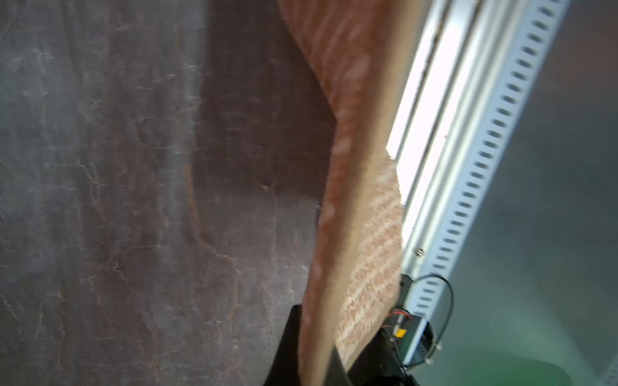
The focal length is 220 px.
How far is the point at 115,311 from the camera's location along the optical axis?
0.241 metres

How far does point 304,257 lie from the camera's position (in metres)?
0.246

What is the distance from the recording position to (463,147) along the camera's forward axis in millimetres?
231

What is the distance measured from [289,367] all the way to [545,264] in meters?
0.384

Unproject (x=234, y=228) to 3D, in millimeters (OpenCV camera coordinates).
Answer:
(-77, 38, 231)

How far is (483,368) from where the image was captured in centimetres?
31.6

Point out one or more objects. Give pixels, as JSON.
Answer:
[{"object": "cloth", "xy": [351, 133]}]

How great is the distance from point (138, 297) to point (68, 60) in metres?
0.222

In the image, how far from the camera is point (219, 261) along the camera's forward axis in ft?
0.783

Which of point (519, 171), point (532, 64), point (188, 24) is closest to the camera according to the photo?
point (188, 24)

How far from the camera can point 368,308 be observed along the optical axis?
0.143 meters

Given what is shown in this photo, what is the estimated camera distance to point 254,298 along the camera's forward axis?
0.254 m

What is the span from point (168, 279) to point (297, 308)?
21.6 cm

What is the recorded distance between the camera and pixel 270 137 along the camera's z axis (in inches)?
8.36

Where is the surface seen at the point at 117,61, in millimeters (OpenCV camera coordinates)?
(-163, -105, 186)

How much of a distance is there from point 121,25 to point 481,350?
1.779 ft

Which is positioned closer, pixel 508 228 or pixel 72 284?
pixel 72 284

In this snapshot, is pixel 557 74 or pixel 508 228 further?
pixel 508 228
